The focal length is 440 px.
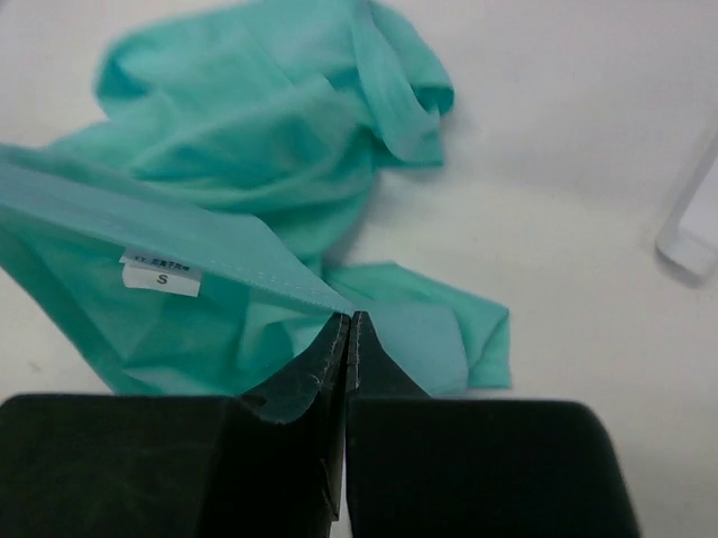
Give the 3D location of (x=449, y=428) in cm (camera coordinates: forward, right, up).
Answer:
(3.2, 0.6, -1.2)

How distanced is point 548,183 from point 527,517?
297mm

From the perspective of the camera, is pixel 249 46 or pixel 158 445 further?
pixel 249 46

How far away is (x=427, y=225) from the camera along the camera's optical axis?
0.964ft

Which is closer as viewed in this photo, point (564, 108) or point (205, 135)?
point (205, 135)

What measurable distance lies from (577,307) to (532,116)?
0.451ft

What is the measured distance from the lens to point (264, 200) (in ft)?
0.80

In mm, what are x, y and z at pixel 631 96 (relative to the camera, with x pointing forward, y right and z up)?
(307, 185, 119)

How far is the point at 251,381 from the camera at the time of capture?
237mm

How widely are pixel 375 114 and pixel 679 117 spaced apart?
22.0cm

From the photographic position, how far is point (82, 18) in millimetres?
364

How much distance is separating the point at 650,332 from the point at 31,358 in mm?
398

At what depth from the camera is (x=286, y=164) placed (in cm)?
23.9

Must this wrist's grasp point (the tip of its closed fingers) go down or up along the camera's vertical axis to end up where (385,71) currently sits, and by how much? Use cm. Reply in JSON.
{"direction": "up", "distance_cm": 12.2}

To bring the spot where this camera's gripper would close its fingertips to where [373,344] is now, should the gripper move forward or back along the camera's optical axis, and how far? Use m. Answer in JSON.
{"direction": "back", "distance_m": 0.039}

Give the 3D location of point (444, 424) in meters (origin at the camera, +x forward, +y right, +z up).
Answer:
(0.032, 0.006, -0.012)

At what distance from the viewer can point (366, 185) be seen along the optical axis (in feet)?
0.91

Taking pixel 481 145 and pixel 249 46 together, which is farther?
pixel 481 145

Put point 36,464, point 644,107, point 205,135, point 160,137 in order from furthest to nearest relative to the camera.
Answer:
point 644,107
point 160,137
point 205,135
point 36,464

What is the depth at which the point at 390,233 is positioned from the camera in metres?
0.29

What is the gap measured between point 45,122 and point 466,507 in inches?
16.68

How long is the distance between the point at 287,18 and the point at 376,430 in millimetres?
293

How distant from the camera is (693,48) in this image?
31.3 centimetres

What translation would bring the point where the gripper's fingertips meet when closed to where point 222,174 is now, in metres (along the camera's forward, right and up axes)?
(0.089, -0.074, 0.069)

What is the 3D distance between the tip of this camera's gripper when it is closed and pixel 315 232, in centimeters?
12.5

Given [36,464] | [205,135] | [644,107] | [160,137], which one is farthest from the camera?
[644,107]

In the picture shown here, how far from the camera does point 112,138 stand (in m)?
0.26
